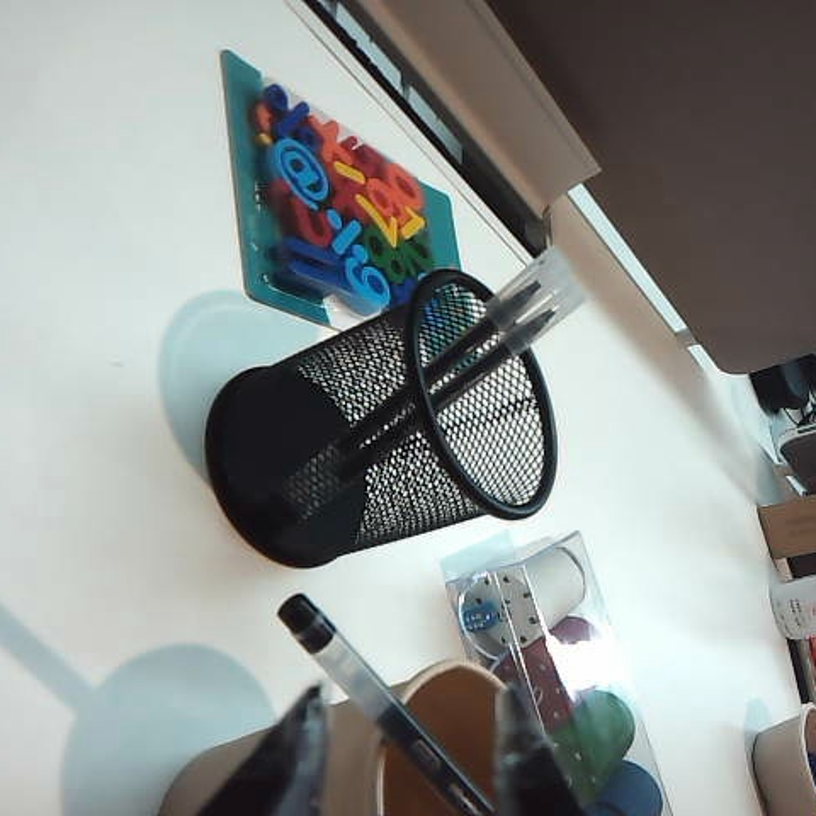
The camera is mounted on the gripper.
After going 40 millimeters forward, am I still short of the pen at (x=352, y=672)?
Yes.
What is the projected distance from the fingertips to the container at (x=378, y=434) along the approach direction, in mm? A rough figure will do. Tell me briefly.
Around 144 millimeters forward.
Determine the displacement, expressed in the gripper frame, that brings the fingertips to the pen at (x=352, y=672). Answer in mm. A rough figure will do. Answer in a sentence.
The TCP reaches the pen at (x=352, y=672) after a tool-frame translation of 20 millimeters left, 50 millimeters down and 53 millimeters forward.
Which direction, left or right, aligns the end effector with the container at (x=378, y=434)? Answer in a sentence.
The answer is left.
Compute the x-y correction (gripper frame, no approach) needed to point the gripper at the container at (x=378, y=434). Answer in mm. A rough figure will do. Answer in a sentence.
It's 27 millimeters left and 45 millimeters down in the gripper's frame.
